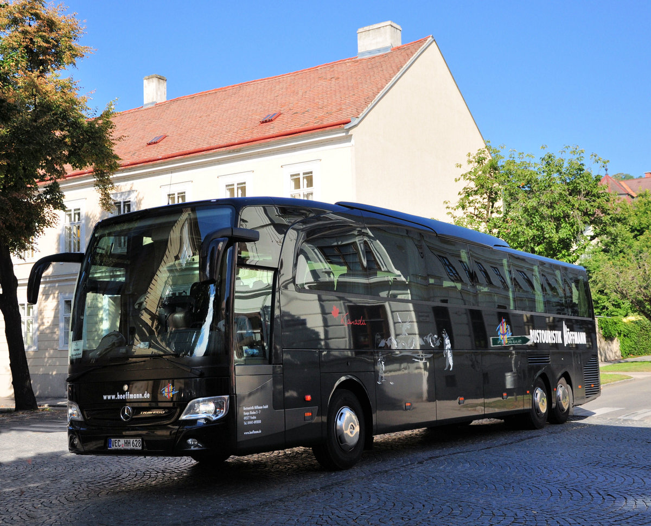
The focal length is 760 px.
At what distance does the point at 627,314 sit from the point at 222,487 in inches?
1876

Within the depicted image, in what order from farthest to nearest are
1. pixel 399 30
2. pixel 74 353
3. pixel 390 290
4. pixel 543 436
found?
pixel 399 30
pixel 543 436
pixel 390 290
pixel 74 353

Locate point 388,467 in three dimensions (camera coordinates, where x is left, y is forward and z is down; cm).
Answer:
(-80, 952, 258)

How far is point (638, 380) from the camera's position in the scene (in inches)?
1113

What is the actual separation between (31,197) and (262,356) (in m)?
14.2

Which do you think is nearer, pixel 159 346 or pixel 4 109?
pixel 159 346

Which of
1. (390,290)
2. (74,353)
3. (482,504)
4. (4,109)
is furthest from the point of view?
(4,109)

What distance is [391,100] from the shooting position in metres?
27.5

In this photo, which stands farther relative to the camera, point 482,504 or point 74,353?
point 74,353

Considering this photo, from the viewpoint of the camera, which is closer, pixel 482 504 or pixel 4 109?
pixel 482 504

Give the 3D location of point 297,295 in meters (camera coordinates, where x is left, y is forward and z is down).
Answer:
(0.33, 8.81, 0.37)

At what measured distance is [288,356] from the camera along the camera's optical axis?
28.1 feet

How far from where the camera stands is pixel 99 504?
24.8ft

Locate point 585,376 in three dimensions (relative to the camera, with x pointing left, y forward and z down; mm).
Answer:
(-5749, 16734, 2511)

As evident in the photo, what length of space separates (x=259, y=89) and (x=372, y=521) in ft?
91.3

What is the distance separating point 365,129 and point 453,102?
8.38 meters

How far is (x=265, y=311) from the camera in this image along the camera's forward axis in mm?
8352

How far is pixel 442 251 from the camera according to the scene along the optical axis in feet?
40.0

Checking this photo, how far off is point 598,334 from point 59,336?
31791mm

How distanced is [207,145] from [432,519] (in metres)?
23.6

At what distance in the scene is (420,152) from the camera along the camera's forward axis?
29312 mm

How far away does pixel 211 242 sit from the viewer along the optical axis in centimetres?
718

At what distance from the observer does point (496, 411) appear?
1285 cm
